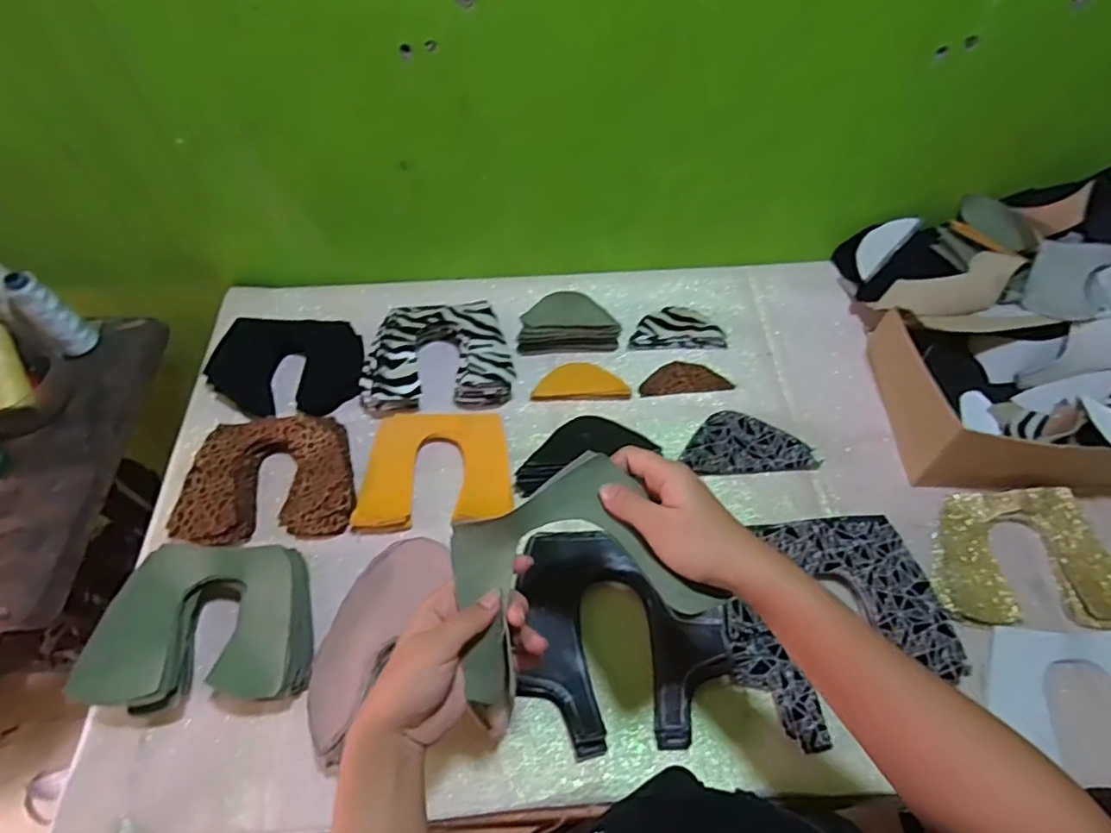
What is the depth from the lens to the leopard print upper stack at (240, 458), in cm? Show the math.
Edge pixels: (168, 519), (355, 504)
True span across the line of sight ≈ 19.5 cm
Span in the image = √((355 − 168)² + (519 − 504)²) = 188 px
Focal length ≈ 610 px
Distance from the camera = focal length × true span ÷ span in the image = 610 × 19.5 ÷ 188 = 63.3 cm
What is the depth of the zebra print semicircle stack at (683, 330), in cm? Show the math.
Edge pixels: (629, 338), (726, 337)
True span across the line of sight ≈ 11.8 cm
Span in the image = √((726 − 629)² + (338 − 337)²) = 97 px
Distance from the camera = focal length × true span ÷ span in the image = 610 × 11.8 ÷ 97 = 74.2 cm
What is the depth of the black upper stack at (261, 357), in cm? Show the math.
Edge pixels: (205, 365), (362, 370)
True span across the line of sight ≈ 18.1 cm
Span in the image = √((362 − 205)² + (370 − 365)²) = 157 px
Distance from the camera = focal length × true span ÷ span in the image = 610 × 18.1 ÷ 157 = 70.3 cm
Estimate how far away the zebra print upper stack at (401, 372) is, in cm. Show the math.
Edge pixels: (362, 370), (515, 371)
True span across the line of sight ≈ 17.7 cm
Span in the image = √((515 − 362)² + (371 − 370)²) = 153 px
Distance from the camera = focal length × true span ÷ span in the image = 610 × 17.7 ÷ 153 = 70.6 cm
